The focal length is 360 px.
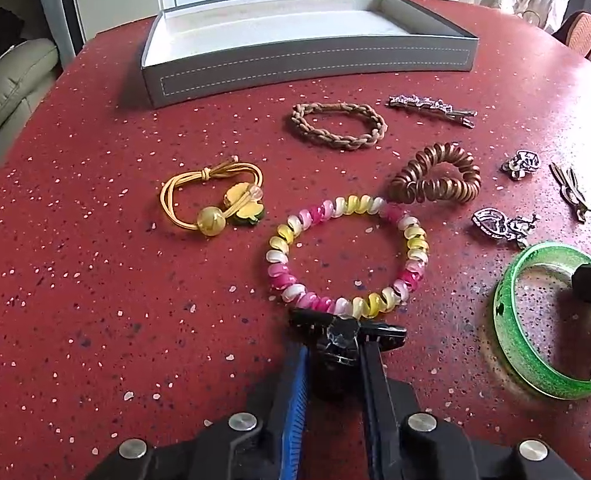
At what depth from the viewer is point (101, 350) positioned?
0.442 feet

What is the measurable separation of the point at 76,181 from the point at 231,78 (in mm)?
133

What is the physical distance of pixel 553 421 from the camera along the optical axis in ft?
0.338

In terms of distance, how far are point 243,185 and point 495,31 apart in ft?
1.557

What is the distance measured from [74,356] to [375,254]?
145 mm

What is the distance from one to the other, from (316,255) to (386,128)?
4.09 inches

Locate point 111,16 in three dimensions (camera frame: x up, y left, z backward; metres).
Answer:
(0.653, 0.553, -0.807)

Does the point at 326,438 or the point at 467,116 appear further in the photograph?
the point at 467,116

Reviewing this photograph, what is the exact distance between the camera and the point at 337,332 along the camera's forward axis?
118mm

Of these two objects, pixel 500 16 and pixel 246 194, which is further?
pixel 500 16

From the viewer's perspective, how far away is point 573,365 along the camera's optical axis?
116mm

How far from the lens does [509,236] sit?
15.6 cm

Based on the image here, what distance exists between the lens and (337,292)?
0.147 m

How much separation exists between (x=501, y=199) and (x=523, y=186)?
26 mm

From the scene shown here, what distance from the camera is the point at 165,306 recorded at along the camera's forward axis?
147 mm

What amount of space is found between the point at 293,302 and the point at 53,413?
0.118m

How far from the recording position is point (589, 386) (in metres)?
0.098

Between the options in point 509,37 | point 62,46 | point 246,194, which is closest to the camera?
point 246,194

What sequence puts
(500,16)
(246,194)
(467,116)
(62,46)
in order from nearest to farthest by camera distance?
(246,194), (467,116), (500,16), (62,46)

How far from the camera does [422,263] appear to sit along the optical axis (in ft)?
0.486

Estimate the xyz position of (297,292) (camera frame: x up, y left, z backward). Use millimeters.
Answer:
(-21, -1, -140)

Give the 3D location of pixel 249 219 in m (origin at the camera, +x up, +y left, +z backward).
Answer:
(0.010, 0.022, -0.170)

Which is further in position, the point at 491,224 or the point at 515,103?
the point at 515,103
